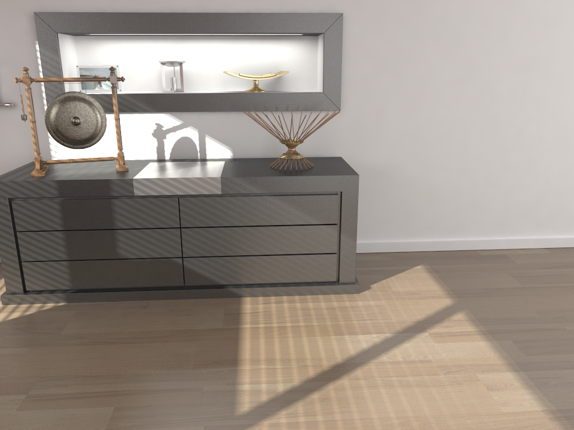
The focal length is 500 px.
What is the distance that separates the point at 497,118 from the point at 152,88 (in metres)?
2.03

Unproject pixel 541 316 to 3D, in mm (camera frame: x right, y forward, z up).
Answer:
(1158, 2265, -464)

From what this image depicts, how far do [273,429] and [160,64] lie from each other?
7.15 ft

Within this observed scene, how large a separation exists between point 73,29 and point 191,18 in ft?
2.02

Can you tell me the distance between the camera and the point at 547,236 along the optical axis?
312 cm

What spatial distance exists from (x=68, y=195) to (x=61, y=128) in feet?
1.15

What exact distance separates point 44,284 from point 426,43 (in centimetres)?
235

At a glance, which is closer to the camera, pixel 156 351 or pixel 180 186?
pixel 156 351

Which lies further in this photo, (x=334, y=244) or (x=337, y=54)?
(x=337, y=54)

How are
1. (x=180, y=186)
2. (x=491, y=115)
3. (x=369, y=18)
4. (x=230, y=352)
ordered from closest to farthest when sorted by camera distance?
(x=230, y=352)
(x=180, y=186)
(x=369, y=18)
(x=491, y=115)

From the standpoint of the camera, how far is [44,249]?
7.70 feet

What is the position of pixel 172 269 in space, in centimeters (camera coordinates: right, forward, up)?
(-56, 242, -26)

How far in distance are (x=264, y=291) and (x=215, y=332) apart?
1.32 ft

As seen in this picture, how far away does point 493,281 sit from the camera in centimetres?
264

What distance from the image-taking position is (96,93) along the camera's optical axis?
2758 mm

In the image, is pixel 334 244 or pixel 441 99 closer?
pixel 334 244

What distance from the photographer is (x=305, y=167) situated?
2.53m

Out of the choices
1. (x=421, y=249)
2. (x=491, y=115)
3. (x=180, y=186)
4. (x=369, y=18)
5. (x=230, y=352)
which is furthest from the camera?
(x=421, y=249)

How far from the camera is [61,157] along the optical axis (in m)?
2.78

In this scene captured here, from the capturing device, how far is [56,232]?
7.64 feet

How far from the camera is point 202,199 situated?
2329 mm

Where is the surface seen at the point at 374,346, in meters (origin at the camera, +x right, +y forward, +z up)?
(0.36, 2.03, -0.54)

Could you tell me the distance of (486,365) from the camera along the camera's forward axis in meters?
1.89
